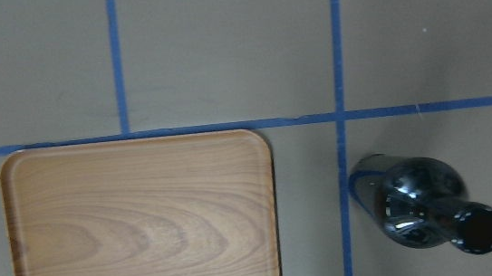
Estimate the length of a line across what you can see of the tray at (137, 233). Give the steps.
Actual size ≈ 31.1 cm
Edge pixels: (11, 246), (275, 222)
Size in pixels = sqrt((275 - 11)^2 + (246 - 222)^2) = 265 px
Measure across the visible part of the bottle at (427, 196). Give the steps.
Actual size ≈ 6.9 cm
Edge pixels: (422, 247), (431, 158)
Size in pixels = sqrt((431 - 422)^2 + (247 - 158)^2) = 89 px
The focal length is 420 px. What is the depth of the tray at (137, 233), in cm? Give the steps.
Distance from the camera = focal length * actual size / size in pixels = 420 * 31.1 / 265 = 49.3 cm
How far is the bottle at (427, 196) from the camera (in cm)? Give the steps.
Distance from the camera = focal length * actual size / size in pixels = 420 * 6.9 / 89 = 32.6 cm
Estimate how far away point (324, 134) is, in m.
0.475
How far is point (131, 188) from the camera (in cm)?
48.5
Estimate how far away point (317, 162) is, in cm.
48.0
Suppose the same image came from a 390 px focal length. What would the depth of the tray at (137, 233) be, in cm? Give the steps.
Distance from the camera = focal length * actual size / size in pixels = 390 * 31.1 / 265 = 45.8 cm
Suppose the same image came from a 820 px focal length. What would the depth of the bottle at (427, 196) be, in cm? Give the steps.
Distance from the camera = focal length * actual size / size in pixels = 820 * 6.9 / 89 = 63.6 cm
